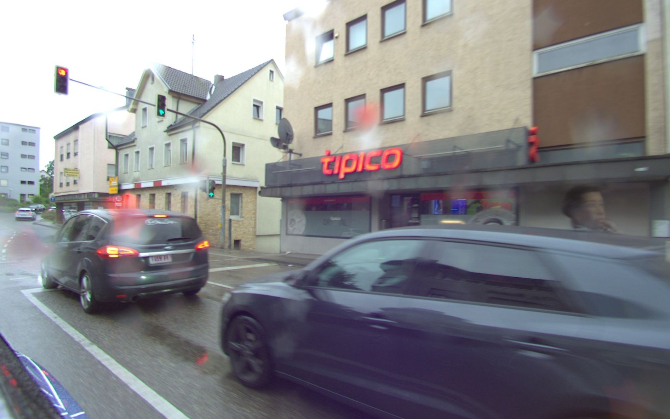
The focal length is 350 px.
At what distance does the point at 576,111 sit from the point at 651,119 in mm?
1329

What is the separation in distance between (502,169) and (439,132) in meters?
2.64

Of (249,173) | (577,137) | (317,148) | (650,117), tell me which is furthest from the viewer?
(249,173)

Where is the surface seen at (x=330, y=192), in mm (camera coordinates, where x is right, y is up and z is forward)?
(-170, 524, 11435)

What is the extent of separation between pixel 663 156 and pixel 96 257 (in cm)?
1037

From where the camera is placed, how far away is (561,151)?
334 inches

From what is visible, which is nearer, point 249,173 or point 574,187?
point 574,187

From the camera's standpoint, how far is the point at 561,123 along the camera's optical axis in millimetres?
8421

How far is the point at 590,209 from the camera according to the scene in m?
7.93

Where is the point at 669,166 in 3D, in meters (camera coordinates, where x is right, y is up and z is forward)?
(5.88, 0.73, 6.31)

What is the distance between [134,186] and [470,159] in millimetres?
22710

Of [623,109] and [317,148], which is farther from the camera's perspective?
[317,148]

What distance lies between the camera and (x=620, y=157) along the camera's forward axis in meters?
7.82

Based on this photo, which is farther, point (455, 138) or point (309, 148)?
point (309, 148)

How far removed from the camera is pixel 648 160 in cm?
655

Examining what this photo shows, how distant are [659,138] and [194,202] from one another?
18.4m

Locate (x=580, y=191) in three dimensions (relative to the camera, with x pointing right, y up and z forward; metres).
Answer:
(5.61, 0.41, 8.17)

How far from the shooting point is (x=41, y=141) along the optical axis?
253 ft

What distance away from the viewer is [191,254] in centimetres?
572

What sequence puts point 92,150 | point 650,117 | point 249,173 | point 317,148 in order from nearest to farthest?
point 650,117
point 317,148
point 249,173
point 92,150

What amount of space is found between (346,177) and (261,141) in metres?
12.0

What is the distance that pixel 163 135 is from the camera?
2150 cm

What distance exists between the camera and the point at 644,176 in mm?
6557
